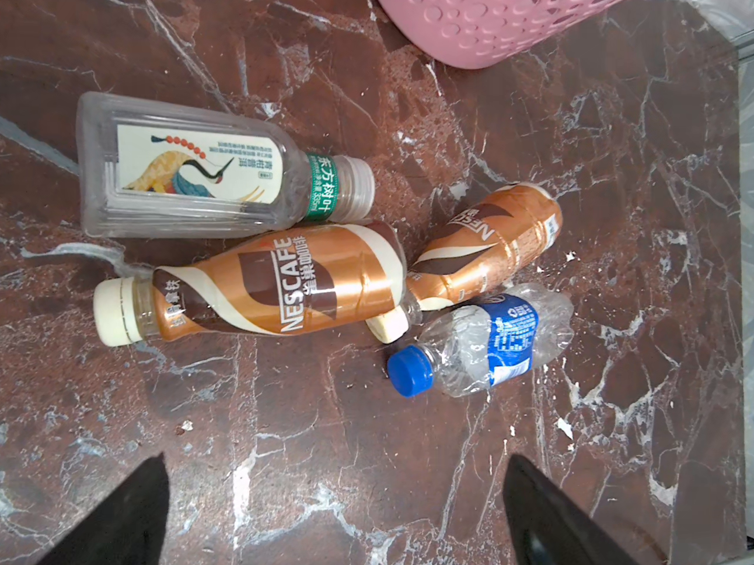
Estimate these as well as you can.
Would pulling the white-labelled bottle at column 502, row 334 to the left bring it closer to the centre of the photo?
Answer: yes
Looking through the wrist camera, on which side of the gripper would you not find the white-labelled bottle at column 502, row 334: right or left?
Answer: left
